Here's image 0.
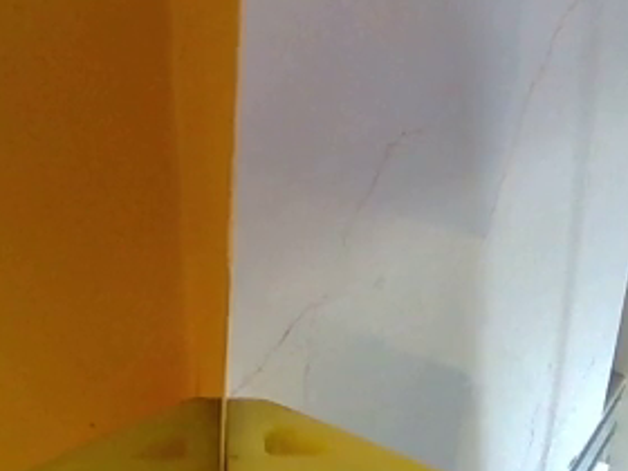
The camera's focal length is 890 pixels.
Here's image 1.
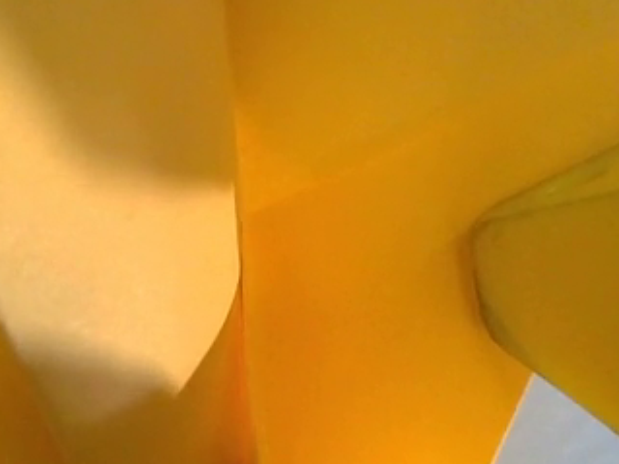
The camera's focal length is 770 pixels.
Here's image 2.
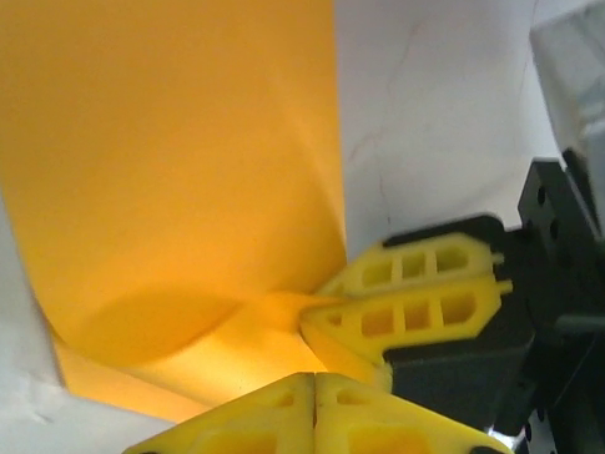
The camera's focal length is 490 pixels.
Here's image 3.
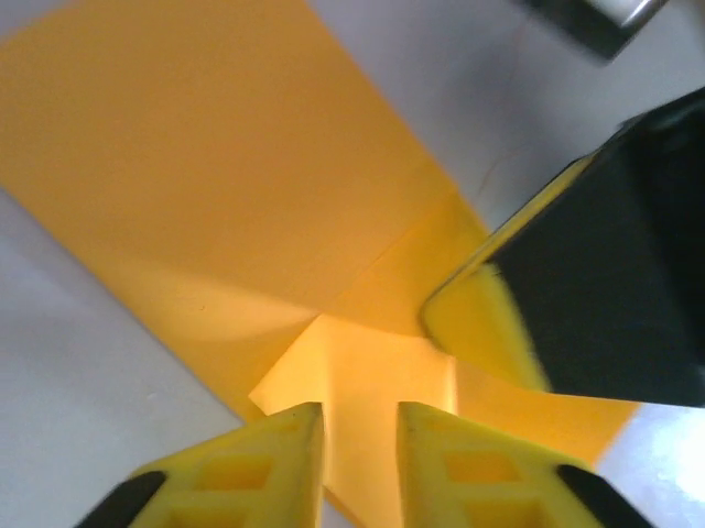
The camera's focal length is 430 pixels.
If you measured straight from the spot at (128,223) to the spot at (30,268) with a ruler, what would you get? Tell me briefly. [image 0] Best guess: 2.2 centimeters.
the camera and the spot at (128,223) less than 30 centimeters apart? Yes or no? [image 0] yes
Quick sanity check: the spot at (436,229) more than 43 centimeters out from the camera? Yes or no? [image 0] no
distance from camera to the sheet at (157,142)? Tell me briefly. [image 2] The depth is 12.5 centimeters.
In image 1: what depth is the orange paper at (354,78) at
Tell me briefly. 9.5 centimeters or so.
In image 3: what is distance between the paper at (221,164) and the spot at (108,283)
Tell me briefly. My estimate is 4.3 centimeters.
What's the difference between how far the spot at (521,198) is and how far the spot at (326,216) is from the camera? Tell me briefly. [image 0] The spot at (521,198) sits 14.6 centimeters further back.
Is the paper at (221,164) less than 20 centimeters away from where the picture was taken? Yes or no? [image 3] yes
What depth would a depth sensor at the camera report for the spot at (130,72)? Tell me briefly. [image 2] That's 11.8 centimeters.
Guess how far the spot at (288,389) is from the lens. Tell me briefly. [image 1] Approximately 9.8 centimeters.
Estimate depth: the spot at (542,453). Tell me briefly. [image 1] Looks like 11.7 centimeters.
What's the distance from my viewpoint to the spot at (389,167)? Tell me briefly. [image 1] Depth: 9.7 centimeters.
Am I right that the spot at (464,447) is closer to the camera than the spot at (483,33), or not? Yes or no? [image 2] yes
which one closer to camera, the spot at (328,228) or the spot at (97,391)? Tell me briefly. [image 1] The closer one is the spot at (97,391).
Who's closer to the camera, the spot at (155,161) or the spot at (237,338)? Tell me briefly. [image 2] That would be the spot at (155,161).
